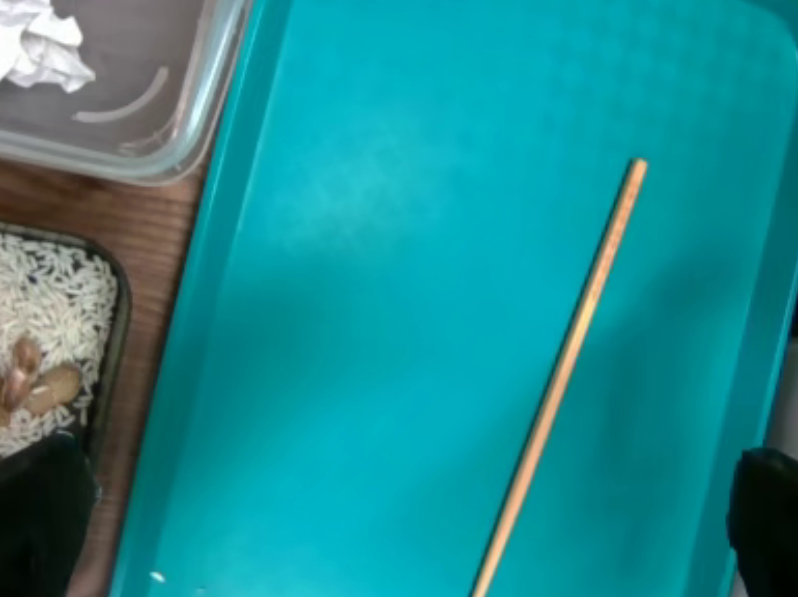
Q1. How far is the chopstick at x=633, y=179 laterally from where the fingertips are?
(A) left by 11.1 cm
(B) right by 11.1 cm
A1. B

Q2. How much does the wrist need to advance for the fingertips to be even with the chopstick at x=633, y=179?
(A) 45.6 cm
(B) 24.4 cm
A2. B

